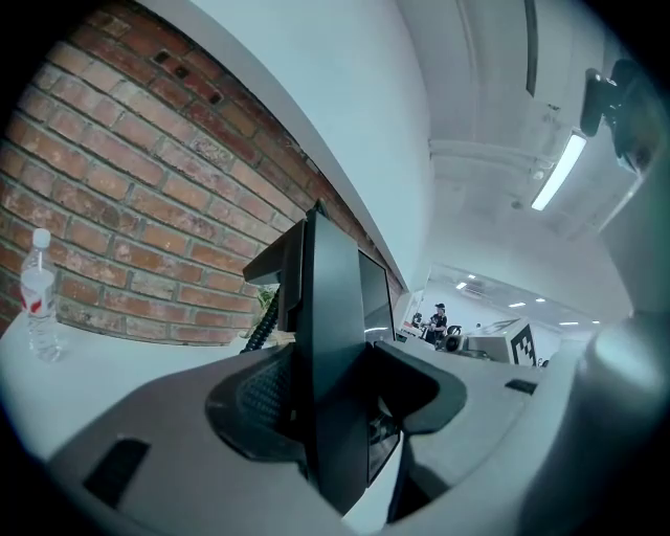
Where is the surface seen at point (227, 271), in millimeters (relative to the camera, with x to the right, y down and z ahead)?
(-311, 13, 402)

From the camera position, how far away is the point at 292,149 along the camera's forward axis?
1.436ft

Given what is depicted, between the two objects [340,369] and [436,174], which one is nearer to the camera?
[340,369]

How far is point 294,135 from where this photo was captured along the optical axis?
37.4 cm

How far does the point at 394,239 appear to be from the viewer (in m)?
1.048

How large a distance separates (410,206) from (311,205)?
1.001 meters

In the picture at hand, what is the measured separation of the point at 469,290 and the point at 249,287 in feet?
21.219

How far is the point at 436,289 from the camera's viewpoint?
16.789 ft

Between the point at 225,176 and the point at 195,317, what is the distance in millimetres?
390

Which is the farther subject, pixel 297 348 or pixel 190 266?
pixel 190 266

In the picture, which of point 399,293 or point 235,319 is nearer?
point 235,319

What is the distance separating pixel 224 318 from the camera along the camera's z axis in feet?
1.378

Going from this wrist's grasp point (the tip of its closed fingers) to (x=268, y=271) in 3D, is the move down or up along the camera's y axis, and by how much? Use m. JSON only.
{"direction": "up", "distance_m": 0.050}

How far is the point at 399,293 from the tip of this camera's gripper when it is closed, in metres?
2.723

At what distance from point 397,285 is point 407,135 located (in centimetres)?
184.5

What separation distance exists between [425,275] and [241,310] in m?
2.925

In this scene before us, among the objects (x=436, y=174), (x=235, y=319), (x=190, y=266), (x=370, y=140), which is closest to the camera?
(x=190, y=266)

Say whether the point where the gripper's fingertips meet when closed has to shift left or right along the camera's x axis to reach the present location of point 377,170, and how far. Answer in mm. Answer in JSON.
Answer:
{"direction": "right", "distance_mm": 171}

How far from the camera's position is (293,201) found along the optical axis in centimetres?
51.6

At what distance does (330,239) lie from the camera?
0.097 meters

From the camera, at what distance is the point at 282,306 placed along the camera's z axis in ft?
0.293

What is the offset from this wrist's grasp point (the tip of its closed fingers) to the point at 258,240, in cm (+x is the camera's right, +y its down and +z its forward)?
(-24.9, -13.7, 34.5)

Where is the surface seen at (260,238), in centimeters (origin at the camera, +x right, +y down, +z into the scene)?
(-23.6, -9.0, 45.8)

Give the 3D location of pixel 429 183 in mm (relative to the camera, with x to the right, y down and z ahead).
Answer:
(1208, -1087, 1748)

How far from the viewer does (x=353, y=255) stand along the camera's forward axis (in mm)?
106

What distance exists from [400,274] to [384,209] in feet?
3.297

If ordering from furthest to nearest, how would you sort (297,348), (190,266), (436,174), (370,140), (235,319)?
(436,174) > (370,140) > (235,319) > (190,266) > (297,348)
